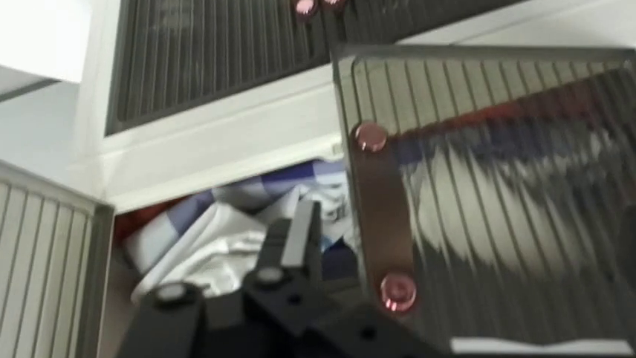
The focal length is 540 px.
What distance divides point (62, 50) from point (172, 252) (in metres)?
0.41

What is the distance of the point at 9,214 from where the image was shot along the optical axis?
1.204 feet

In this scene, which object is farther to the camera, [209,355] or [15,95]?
[15,95]

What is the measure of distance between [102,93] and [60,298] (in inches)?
7.51

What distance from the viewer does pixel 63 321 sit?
371 mm

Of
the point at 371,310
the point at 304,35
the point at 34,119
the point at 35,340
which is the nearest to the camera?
the point at 371,310

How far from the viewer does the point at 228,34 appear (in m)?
0.47

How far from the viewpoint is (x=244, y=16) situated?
0.47 metres

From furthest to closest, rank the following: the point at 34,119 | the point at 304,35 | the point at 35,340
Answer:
1. the point at 34,119
2. the point at 304,35
3. the point at 35,340

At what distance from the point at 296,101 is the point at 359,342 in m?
0.32

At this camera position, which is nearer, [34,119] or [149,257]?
[149,257]

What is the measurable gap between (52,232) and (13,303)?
5.5 centimetres

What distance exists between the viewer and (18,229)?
1.211 feet

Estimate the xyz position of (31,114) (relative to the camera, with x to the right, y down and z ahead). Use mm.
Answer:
(-548, -127, 1099)

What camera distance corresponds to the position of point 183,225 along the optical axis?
44.4 centimetres

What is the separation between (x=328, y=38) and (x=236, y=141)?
106 mm

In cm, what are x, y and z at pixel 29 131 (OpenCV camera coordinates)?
(-54.1, -9.2, 107.8)

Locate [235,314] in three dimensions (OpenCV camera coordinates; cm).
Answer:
(-1.7, 2.7, 11.3)

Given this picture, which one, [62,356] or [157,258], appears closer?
[62,356]

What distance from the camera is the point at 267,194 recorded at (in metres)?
0.44

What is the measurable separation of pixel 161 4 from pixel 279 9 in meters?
0.13

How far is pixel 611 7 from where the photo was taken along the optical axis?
1.112 ft

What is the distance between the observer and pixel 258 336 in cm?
11.4
